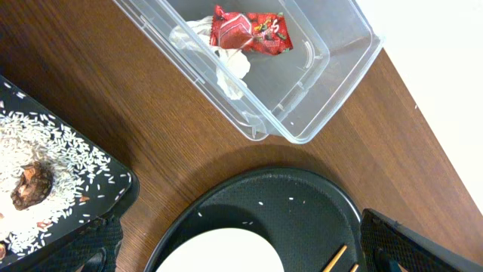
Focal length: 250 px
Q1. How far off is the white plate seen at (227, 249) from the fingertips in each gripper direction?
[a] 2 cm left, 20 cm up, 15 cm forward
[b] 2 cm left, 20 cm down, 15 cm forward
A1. b

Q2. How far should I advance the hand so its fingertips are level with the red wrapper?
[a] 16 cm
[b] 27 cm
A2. b

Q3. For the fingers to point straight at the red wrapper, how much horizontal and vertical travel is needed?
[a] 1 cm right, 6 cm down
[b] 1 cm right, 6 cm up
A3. b

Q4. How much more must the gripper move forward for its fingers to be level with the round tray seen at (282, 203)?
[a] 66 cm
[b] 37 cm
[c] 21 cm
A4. c

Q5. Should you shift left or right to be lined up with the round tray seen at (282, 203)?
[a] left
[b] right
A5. b

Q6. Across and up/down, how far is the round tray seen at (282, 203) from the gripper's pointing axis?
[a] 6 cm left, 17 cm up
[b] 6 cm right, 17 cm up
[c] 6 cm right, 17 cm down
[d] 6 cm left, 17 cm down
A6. c

